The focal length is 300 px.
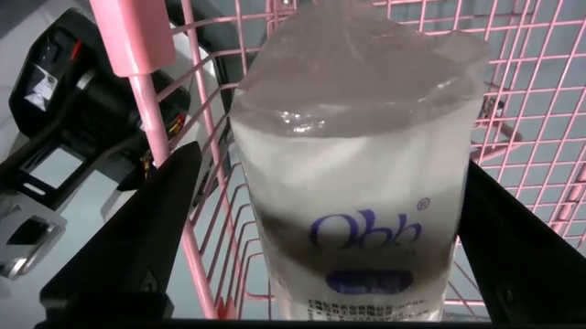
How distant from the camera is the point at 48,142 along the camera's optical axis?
610mm

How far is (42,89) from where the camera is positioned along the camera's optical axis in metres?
0.666

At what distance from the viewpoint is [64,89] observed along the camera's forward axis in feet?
2.145

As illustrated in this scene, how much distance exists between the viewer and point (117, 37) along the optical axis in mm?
123

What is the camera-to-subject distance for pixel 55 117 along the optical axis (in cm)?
63.2

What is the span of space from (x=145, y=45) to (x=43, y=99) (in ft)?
2.437

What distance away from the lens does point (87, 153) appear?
66.3 cm

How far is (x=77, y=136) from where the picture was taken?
25.88 inches

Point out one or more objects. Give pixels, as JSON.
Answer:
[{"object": "pink cart", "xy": [540, 110]}, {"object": "clear-wrapped pack", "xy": [362, 100]}]

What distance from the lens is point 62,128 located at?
0.633 meters

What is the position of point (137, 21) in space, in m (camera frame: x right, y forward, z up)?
(-0.062, 0.123, 0.059)

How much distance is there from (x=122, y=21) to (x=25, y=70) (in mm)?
707

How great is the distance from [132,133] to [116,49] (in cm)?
64.3

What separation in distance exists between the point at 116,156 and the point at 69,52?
0.941ft

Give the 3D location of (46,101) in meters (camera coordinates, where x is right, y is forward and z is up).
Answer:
(-0.549, 0.680, 0.143)
